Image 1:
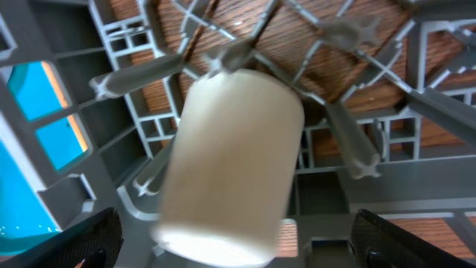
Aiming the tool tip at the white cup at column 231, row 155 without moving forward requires 2 millimeters left and 16 millimeters up.
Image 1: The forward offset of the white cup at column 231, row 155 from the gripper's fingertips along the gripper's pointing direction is 23 millimeters.
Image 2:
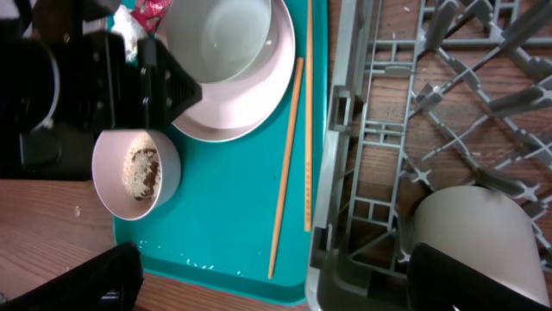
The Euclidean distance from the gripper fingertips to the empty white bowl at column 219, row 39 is 293 millimeters.
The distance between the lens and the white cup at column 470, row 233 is 173 millimeters.
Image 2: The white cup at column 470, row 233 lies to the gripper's right.
